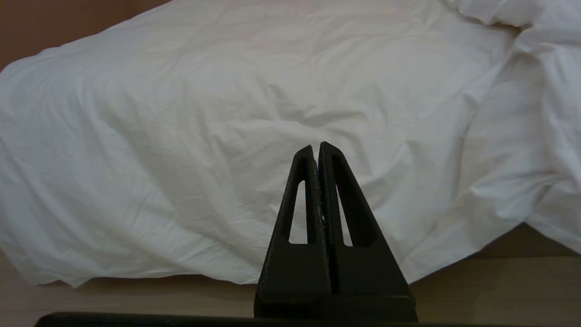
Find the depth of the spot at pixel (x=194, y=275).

824mm.

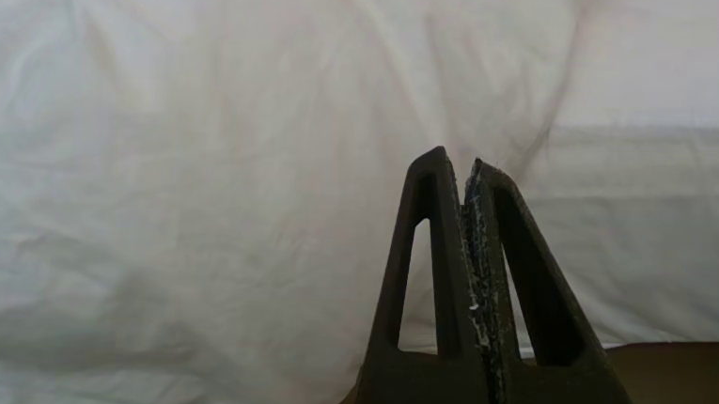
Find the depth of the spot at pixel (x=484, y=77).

415mm.

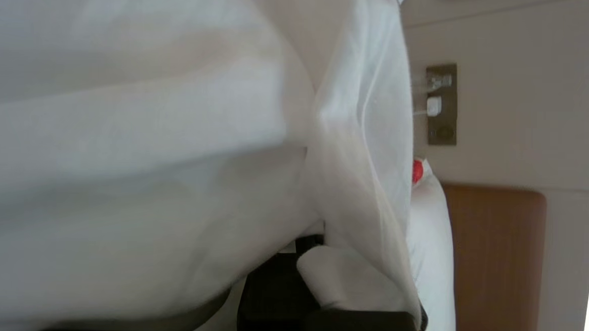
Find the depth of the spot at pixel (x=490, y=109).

1023mm.

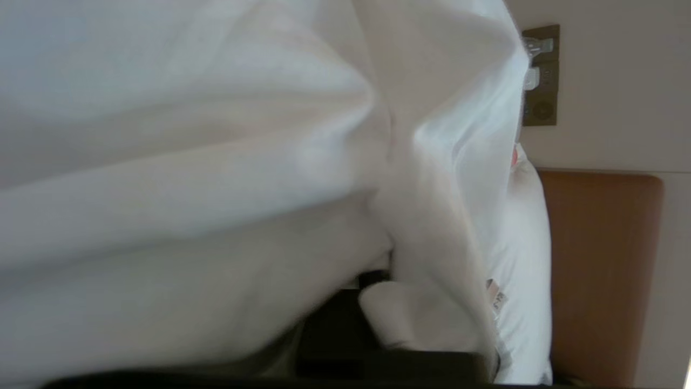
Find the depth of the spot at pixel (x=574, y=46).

895mm.

